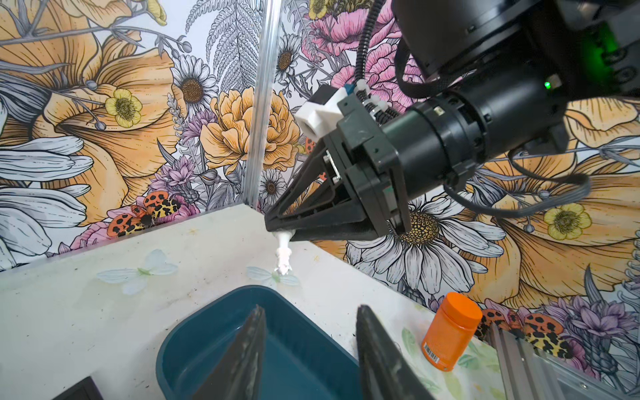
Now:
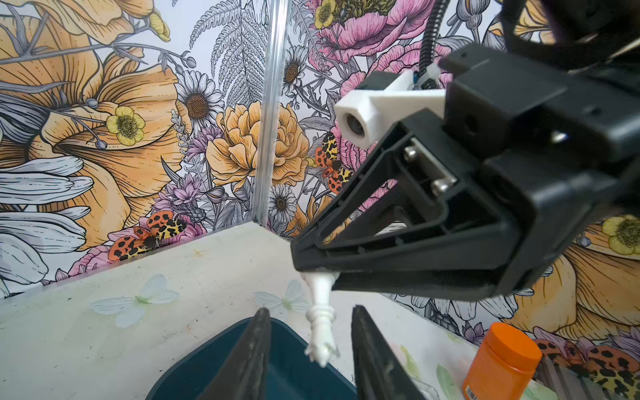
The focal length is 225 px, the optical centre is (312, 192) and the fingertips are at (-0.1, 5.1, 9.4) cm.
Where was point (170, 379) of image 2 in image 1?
[177, 335]
